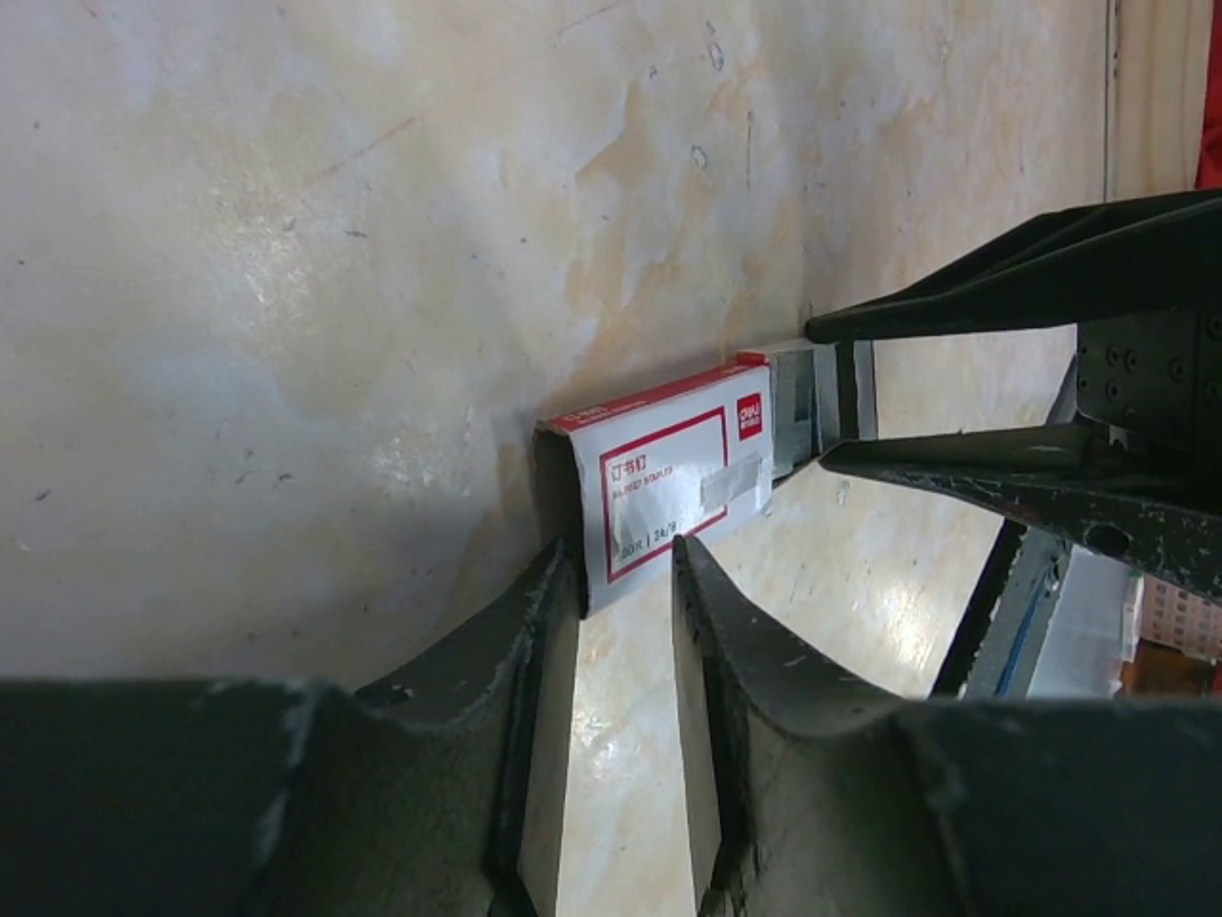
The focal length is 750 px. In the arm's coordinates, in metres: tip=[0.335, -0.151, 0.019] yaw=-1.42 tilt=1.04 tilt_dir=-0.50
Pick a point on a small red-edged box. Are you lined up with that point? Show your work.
Small red-edged box: pixel (642, 469)
Where the gripper would land if it went straight down: (623, 555)
Error right in the picture ≈ 0.005 m
Error up in the picture ≈ 0.017 m
Picture right, in the arm's axes = (cos(yaw), sin(yaw)) = (cos(-1.42), sin(-1.42)) = (0.150, -0.989)
Picture up, in the arm's axes = (-sin(yaw), cos(yaw)) = (0.989, 0.150)
Move = error right · picture right + error up · picture up = 0.005 · (0.150, -0.989) + 0.017 · (0.989, 0.150) = (0.018, -0.002) m
Target = tip + move = (0.335, -0.151) + (0.018, -0.002) = (0.353, -0.153) m
Length of the move = √(0.018² + (-0.002)²) = 0.018 m
Lined up (within 0.02 m)? 0.018 < 0.02, so yes
